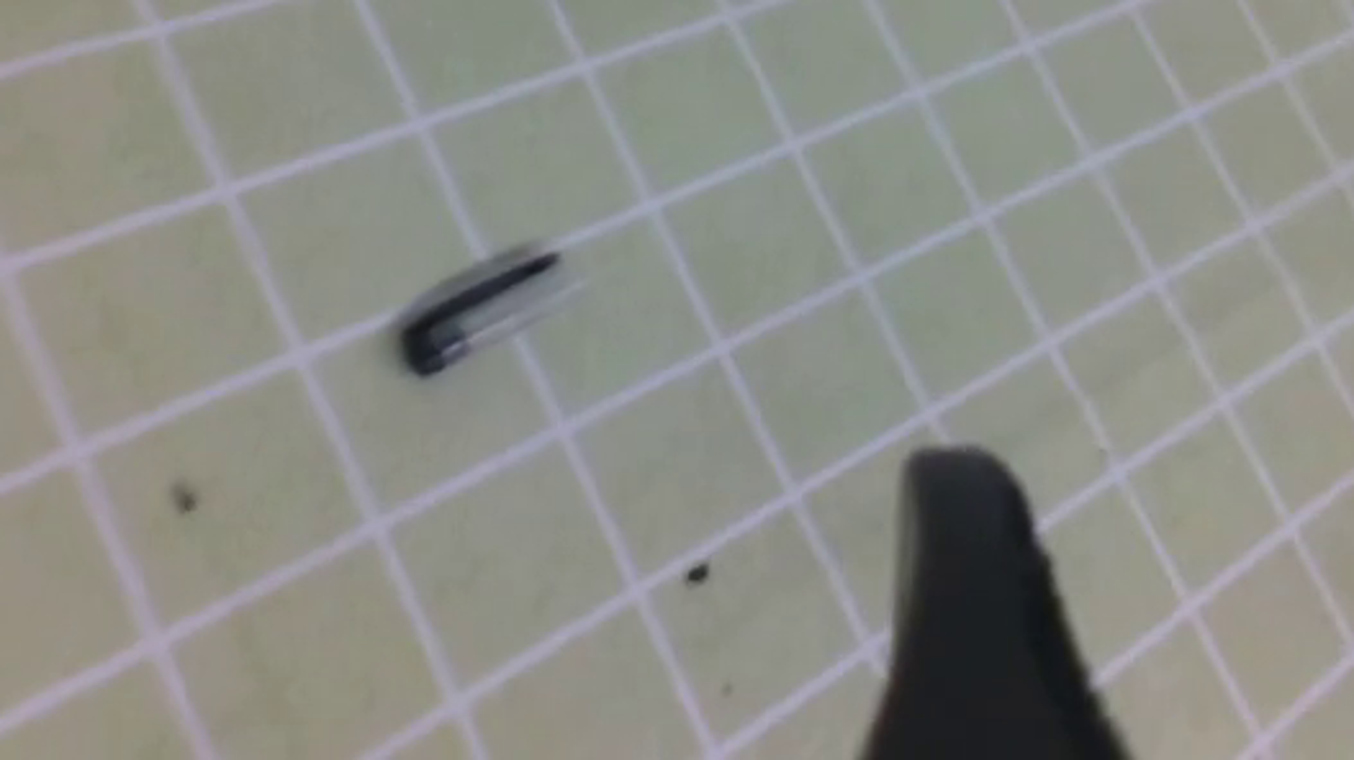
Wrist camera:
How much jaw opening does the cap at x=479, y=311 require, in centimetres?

About 1.8 centimeters across.

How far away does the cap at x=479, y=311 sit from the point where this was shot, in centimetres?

It's roughly 36.4 centimeters from the lens.

